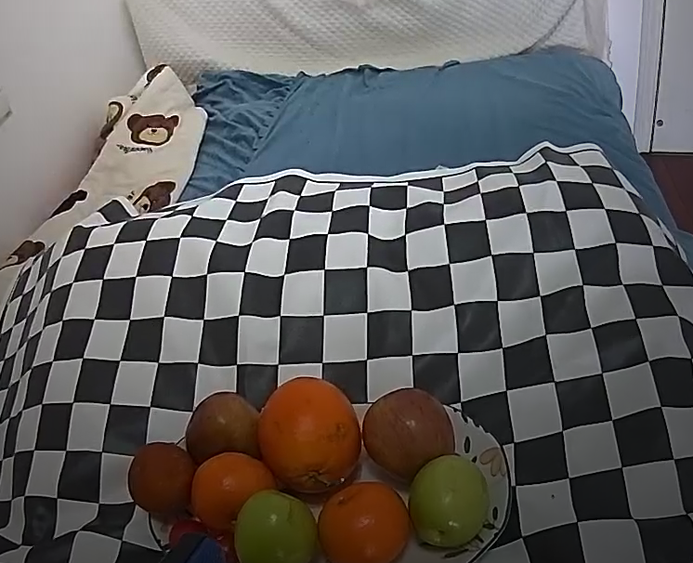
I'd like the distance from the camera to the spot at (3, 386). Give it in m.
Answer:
0.56 metres
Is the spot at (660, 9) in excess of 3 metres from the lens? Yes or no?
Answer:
no
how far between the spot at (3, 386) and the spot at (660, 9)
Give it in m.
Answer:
1.99 metres
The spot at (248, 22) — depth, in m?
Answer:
1.75 metres
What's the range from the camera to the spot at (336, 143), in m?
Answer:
1.43 metres
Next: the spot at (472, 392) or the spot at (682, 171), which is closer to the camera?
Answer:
the spot at (472, 392)
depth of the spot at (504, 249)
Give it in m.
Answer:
0.50 metres
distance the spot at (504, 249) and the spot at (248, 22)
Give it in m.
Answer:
1.58 metres
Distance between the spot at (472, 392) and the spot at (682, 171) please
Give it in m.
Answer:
1.79 metres
